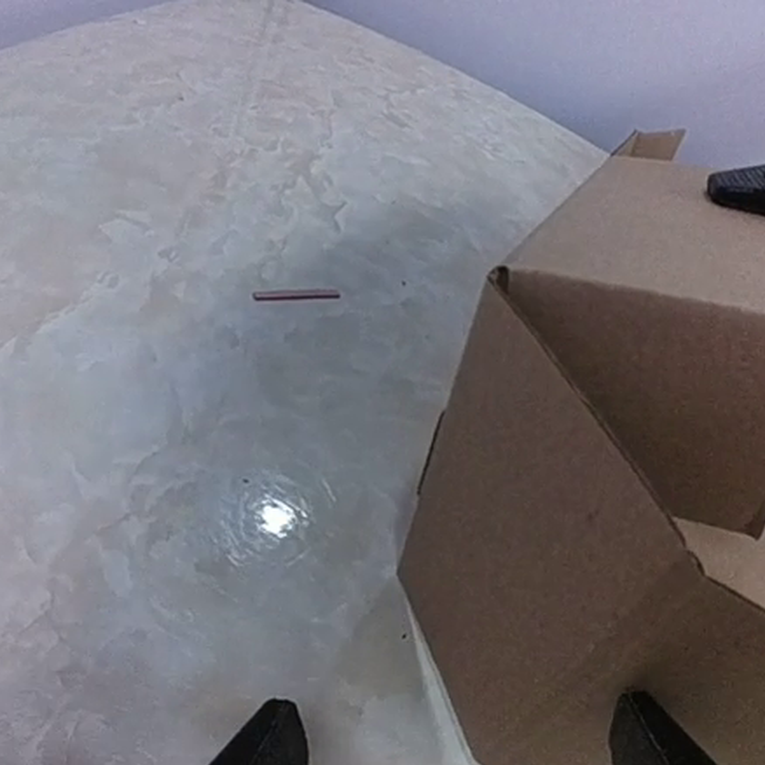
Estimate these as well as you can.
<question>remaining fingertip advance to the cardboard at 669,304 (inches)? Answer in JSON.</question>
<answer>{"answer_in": 1.4}</answer>
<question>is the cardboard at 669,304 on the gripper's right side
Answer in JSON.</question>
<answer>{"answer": true}</answer>
